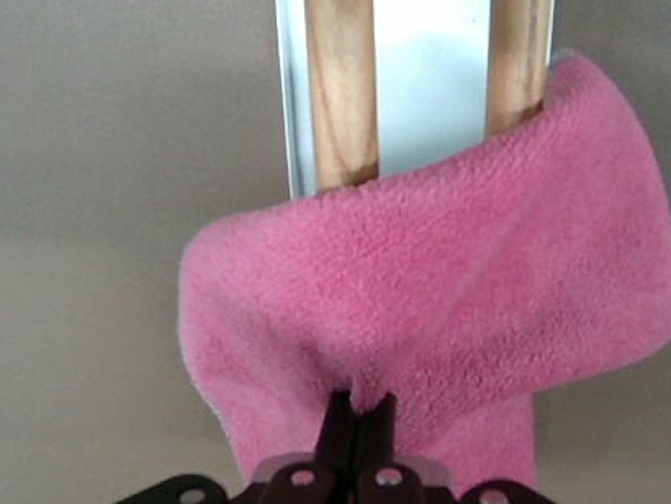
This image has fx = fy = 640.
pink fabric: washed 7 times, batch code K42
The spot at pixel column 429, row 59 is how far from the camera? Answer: 0.240 m
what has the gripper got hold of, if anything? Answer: a pink cloth
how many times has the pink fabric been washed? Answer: 7 times
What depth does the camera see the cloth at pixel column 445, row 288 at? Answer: 0.154 m
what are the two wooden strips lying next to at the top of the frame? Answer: a pale, whitish-blue panel between them
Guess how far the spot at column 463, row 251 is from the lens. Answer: 0.151 m
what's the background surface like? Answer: It's a plain, smooth grey-brown surface.
